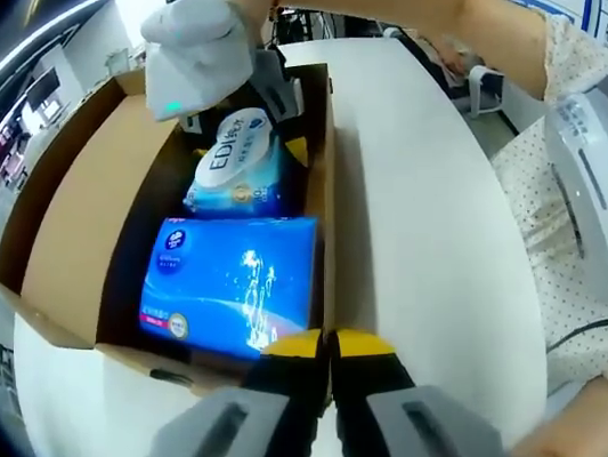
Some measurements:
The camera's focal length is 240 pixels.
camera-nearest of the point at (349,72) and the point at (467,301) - the point at (467,301)
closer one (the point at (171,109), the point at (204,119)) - the point at (171,109)
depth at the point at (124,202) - 154 millimetres
